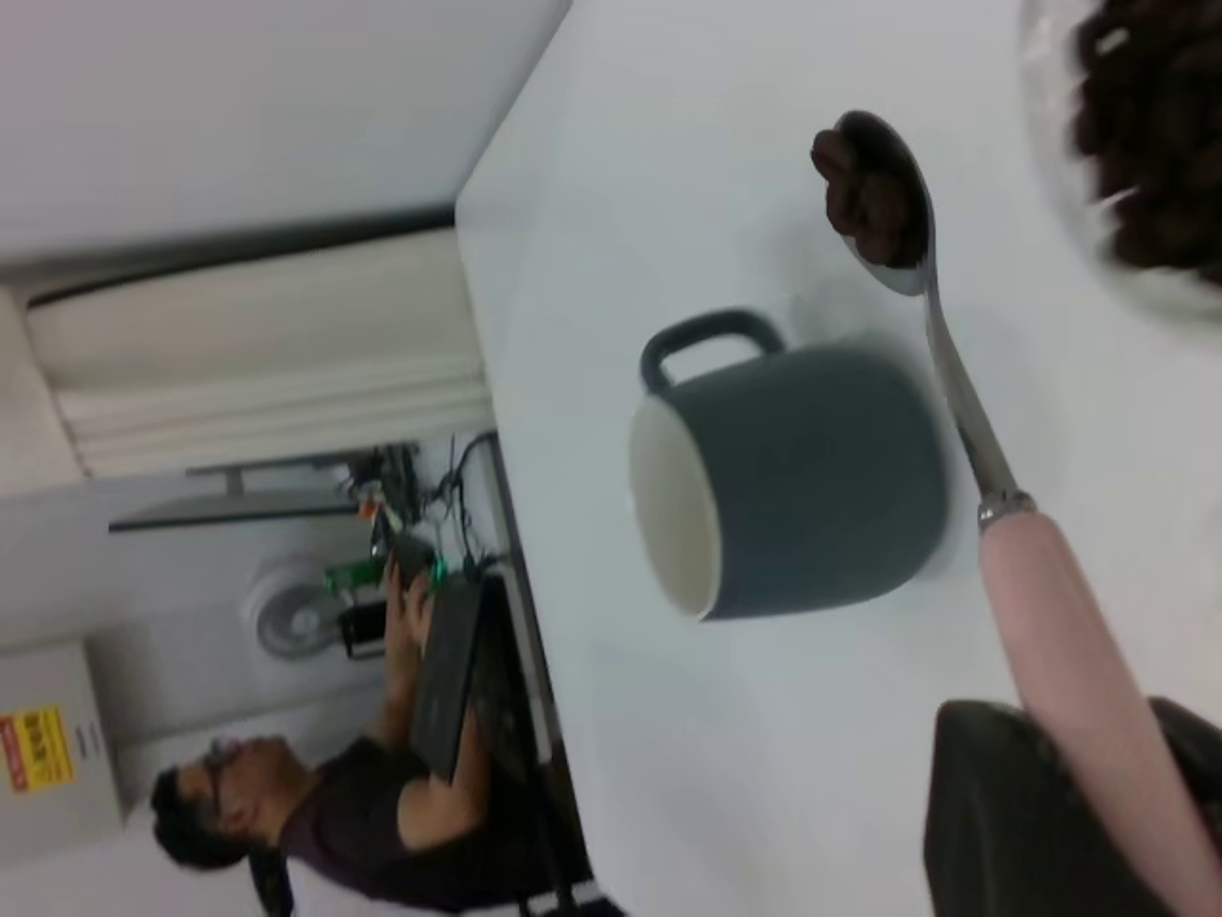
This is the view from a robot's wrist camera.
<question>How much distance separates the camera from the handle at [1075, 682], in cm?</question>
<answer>11.5 centimeters</answer>
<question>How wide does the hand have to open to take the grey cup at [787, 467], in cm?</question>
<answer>10.4 centimeters</answer>
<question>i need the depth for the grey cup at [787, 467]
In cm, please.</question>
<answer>35.8 centimeters</answer>
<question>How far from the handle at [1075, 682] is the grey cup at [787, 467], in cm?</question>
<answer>24.4 centimeters</answer>
